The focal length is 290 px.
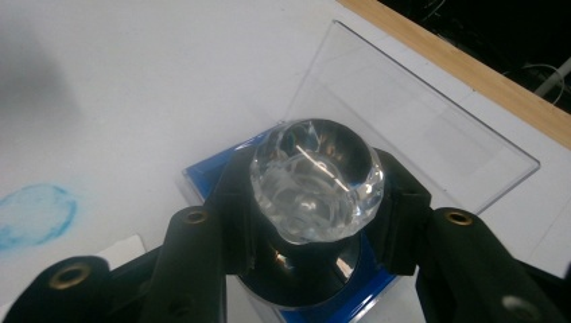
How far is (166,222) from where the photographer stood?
0.190 meters

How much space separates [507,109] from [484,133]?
89 millimetres

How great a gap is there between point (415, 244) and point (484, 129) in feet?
0.840

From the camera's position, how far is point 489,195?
0.231 meters

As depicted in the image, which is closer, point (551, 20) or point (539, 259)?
point (539, 259)

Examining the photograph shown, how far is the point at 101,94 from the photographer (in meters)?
0.249

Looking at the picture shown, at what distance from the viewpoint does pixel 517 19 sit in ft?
4.470

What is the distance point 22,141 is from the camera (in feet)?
0.700

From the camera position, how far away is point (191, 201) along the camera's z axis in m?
0.201

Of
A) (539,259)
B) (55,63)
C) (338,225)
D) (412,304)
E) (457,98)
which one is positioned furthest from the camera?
(457,98)

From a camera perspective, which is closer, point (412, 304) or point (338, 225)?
point (338, 225)

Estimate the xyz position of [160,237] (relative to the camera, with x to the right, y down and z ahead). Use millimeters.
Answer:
(-78, 47, 183)

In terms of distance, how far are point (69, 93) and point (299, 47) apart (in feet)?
0.737

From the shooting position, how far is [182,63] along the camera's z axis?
0.285 metres

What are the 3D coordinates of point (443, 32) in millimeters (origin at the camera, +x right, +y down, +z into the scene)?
(919, -746, 1671)

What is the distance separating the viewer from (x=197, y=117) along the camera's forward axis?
246mm

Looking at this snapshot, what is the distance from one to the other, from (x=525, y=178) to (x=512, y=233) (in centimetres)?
6.3
